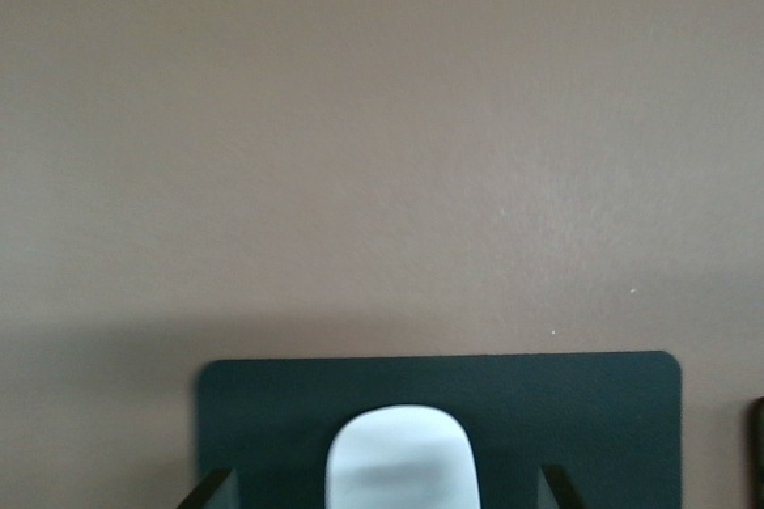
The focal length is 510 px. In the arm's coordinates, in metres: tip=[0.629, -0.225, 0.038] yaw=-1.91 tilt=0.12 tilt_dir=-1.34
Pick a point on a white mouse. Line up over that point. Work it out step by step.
White mouse: pixel (403, 495)
Where the gripper would land: (388, 439)
Error right in the image ≈ 0.005 m
Error up in the image ≈ -0.020 m
Image right, in the arm's axes = (cos(yaw), sin(yaw)) = (cos(-1.91), sin(-1.91)) = (-0.333, -0.943)
Image up, in the arm's axes = (-sin(yaw), cos(yaw)) = (0.943, -0.333)
Move = error right · image right + error up · image up = 0.005 · (-0.333, -0.943) + (-0.020) · (0.943, -0.333) = (-0.021, 0.002) m
Target = tip + move = (0.629, -0.225) + (-0.021, 0.002) = (0.608, -0.223) m
Distance to move = √((-0.021)² + 0.002²) = 0.021 m
Lined up already (within 0.02 m)? 0.021 ≥ 0.02, so no
